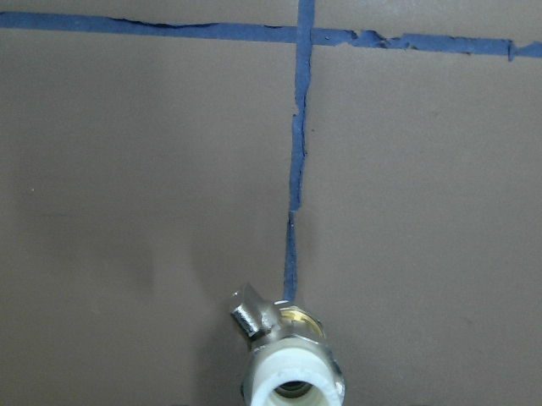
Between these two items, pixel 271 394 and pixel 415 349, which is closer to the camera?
pixel 271 394

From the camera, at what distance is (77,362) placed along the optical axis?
23.3 centimetres

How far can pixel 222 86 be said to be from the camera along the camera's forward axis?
233mm

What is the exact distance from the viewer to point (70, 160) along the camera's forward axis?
0.764ft

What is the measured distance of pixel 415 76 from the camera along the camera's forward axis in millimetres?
233

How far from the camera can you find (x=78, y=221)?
233 mm

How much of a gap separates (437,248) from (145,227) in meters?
0.174

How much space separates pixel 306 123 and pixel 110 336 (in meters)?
0.172

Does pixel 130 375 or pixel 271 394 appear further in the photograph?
pixel 130 375

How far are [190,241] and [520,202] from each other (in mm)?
198

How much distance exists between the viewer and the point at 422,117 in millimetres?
233

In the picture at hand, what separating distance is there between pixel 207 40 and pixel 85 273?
0.156 m

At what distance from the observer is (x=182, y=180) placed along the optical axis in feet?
0.765

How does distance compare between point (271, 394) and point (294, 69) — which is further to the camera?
point (294, 69)

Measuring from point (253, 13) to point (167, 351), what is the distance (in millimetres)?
207

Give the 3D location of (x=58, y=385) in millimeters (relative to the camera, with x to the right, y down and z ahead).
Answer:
(-126, 108, 233)

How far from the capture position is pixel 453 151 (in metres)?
0.234

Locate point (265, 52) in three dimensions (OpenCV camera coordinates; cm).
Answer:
(-0.3, -9.1, 23.3)

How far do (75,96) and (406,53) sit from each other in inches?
7.77

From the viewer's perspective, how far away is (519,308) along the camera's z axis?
0.234 m

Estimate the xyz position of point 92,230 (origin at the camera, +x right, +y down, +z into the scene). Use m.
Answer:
(-0.106, 0.015, 0.233)
